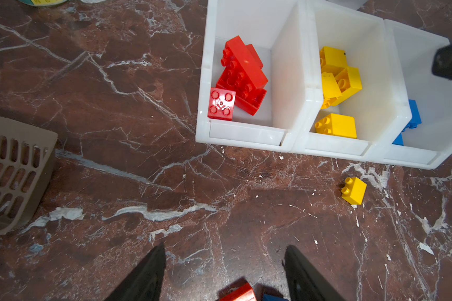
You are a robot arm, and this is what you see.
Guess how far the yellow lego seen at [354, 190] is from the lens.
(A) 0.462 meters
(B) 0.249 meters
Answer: (B) 0.249 meters
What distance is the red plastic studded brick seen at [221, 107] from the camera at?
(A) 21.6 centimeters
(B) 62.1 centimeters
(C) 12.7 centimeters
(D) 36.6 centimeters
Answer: (A) 21.6 centimeters
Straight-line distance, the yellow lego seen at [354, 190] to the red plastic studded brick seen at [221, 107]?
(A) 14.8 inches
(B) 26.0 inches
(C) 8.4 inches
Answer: (C) 8.4 inches
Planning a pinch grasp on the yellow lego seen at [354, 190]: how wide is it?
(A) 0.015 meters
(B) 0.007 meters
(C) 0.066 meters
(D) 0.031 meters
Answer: (D) 0.031 meters
